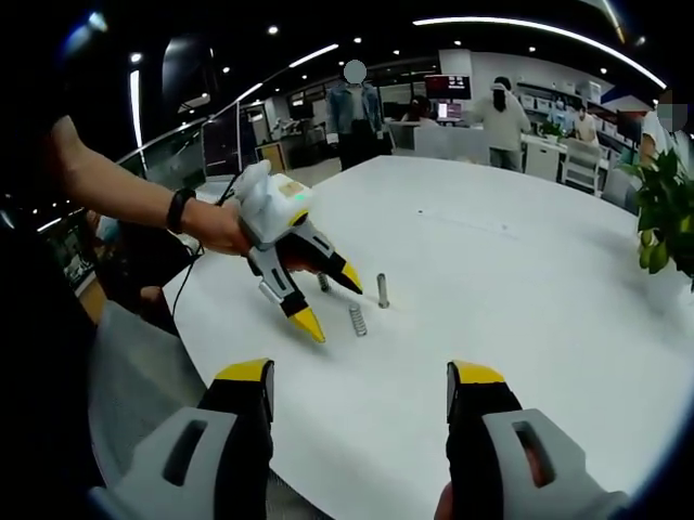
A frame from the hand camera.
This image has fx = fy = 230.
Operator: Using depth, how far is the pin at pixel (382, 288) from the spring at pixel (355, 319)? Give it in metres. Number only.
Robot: 0.059
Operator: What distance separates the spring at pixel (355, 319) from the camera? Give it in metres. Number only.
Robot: 0.324
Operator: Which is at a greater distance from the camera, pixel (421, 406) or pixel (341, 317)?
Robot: pixel (341, 317)
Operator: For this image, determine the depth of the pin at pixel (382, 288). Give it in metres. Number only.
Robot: 0.316
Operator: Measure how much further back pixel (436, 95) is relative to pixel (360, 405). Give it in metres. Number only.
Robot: 2.236
